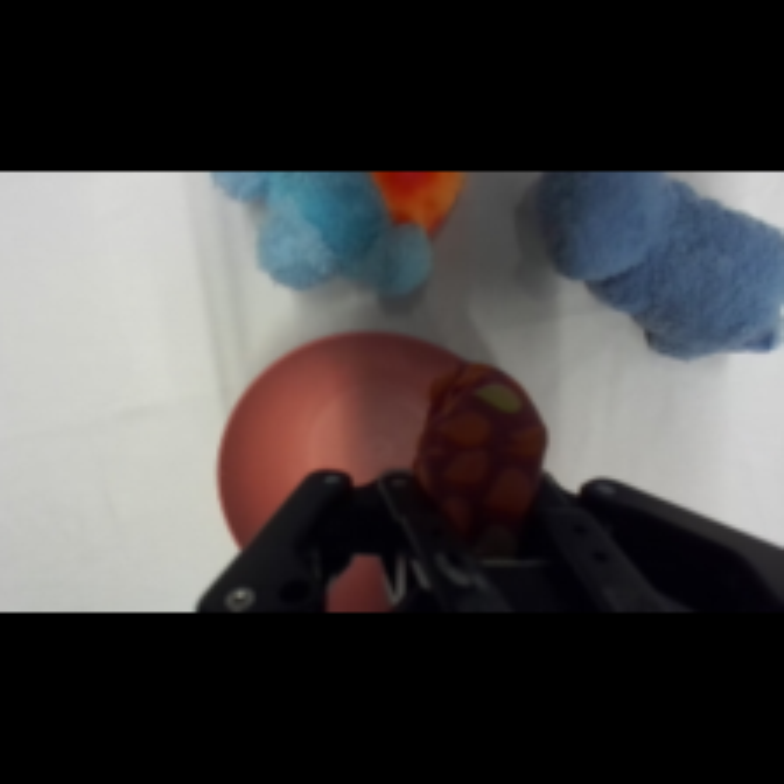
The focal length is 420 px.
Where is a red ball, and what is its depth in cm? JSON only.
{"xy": [481, 453], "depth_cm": 10.8}
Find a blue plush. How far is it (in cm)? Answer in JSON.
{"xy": [673, 253], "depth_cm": 22.2}
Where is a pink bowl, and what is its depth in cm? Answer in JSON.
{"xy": [323, 428], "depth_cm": 29.3}
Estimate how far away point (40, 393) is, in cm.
30.0
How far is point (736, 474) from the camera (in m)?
0.292
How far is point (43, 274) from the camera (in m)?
0.282
